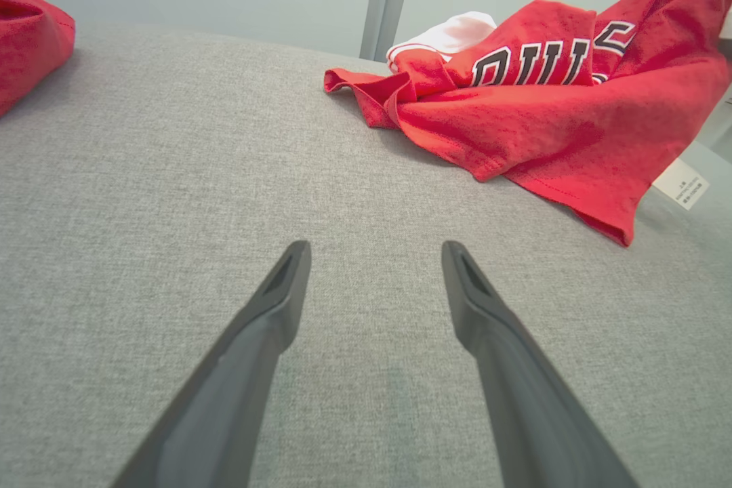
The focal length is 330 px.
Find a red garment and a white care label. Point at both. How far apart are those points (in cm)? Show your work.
Red garment: pixel (584, 137), depth ~ 23.2 cm
White care label: pixel (680, 184), depth ~ 23.6 cm
Gap in the image plane ~ 8.4 cm
Depth gap = 23.6 - 23.2 = 0.4 cm
Straight-line distance = sqrt(gap in the image plane**2 + depth gap**2) = sqrt(8.4**2 + 0.4**2) = 8.4 cm
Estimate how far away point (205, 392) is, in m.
0.060
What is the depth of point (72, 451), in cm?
10.5
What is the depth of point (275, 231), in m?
0.173
